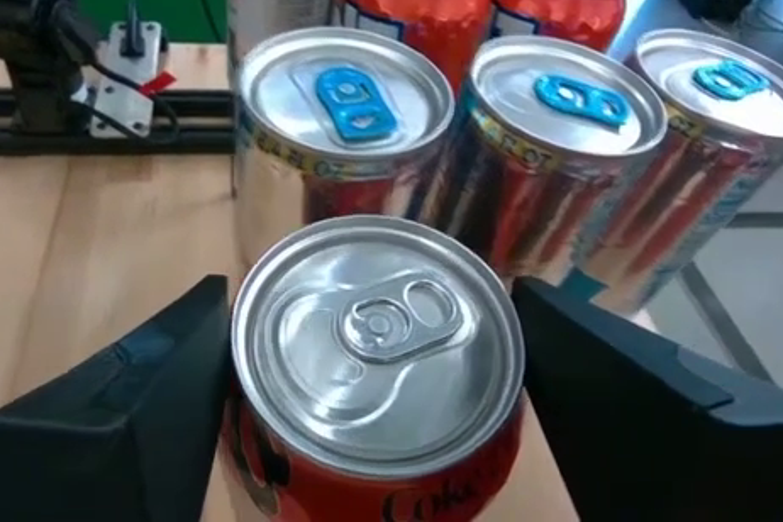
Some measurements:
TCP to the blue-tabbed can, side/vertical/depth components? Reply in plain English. The fingertips will meet the blue-tabbed can after a gripper-frame move of 0.9 cm left, 3.3 cm up and 3.1 cm forward.
